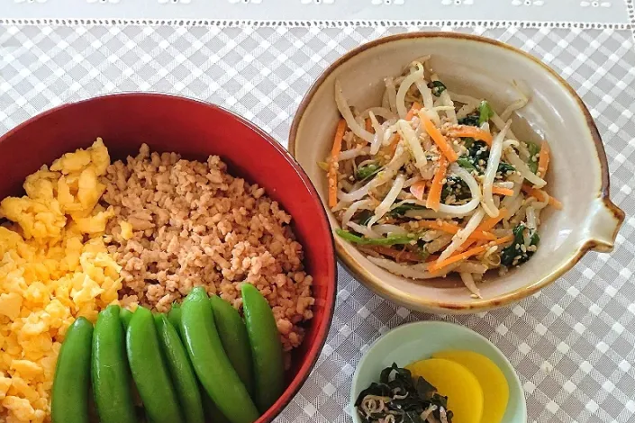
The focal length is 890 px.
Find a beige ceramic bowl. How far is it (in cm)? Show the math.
Location: (532, 120)
Opposite edges: (330, 68), (613, 241)
Span in the image = √((613 - 330)² + (241 - 68)²) = 332 px
Actual span ≈ 15.7 cm
Distance = focal length · actual span / span in the image = 890 · 15.7 / 332 = 42.1 cm
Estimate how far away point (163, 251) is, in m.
0.410
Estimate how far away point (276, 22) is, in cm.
50.9
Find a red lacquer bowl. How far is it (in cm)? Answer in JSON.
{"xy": [123, 140], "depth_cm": 42.8}
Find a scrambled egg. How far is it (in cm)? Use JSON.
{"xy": [33, 290], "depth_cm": 39.2}
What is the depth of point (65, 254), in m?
0.411
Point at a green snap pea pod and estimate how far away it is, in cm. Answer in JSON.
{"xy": [116, 393], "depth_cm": 36.9}
